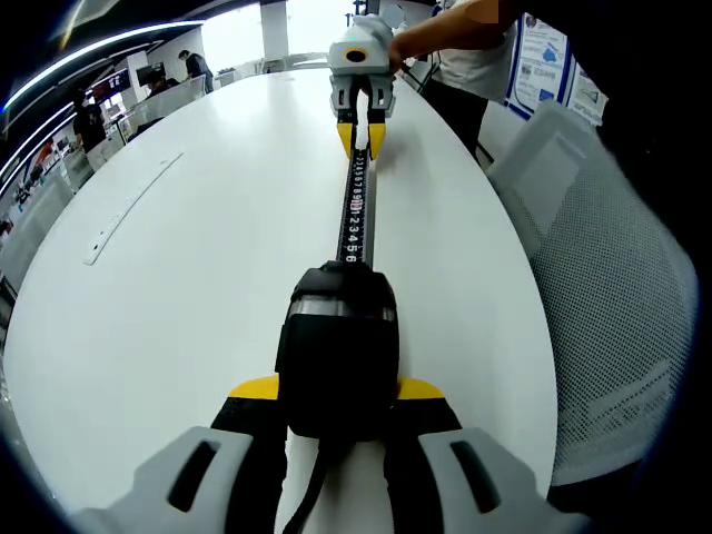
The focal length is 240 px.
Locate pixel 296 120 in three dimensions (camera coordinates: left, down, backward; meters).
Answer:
(0.107, -0.313, -0.421)

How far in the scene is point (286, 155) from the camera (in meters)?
0.32

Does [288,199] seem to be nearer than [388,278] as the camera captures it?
No

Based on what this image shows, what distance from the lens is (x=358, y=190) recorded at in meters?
0.25

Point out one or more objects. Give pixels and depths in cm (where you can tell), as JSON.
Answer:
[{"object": "black tape measure case", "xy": [337, 346], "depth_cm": 7.4}, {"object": "grey mesh chair", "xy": [624, 289]}]

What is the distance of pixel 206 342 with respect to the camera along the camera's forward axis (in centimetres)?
15.1

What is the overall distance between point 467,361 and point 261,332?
157 mm

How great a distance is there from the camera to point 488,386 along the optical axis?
136 mm

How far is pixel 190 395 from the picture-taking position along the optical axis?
0.12m

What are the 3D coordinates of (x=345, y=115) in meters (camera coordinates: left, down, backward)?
(0.002, -0.197, -0.258)

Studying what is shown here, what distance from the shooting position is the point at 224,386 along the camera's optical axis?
133 mm

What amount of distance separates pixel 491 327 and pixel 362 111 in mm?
524

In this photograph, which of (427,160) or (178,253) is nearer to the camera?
(178,253)

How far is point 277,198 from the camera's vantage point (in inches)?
9.92

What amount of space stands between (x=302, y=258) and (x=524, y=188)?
1.148ft

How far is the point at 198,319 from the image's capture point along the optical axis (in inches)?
6.36

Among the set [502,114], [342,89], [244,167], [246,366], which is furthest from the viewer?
[502,114]

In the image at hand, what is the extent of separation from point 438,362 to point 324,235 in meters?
0.15
